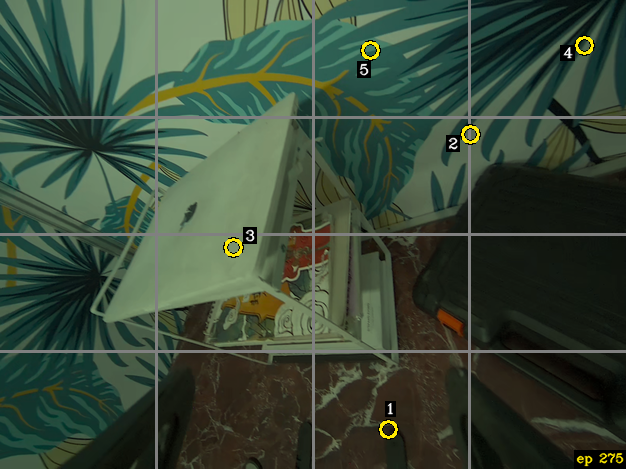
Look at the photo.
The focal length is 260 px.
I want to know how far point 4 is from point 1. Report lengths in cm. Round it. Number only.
58

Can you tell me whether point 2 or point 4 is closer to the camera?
point 4

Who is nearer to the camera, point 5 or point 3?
point 3

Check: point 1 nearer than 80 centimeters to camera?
yes

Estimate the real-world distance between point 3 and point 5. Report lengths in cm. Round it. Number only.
31

